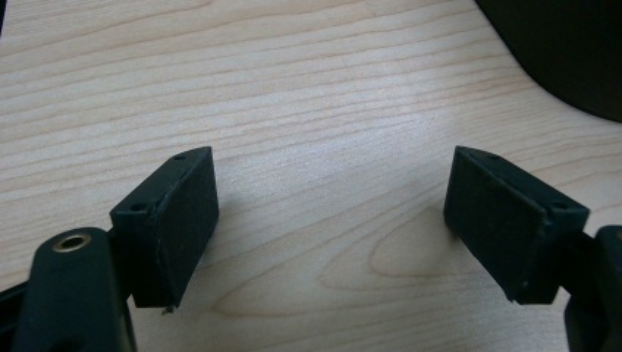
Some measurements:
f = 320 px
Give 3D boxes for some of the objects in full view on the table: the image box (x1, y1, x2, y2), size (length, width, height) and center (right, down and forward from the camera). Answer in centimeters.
black plastic object: [110, 148, 219, 307]; [4.1, 1.2, 3.6]; [-3.4, 1.2, 8.2] cm

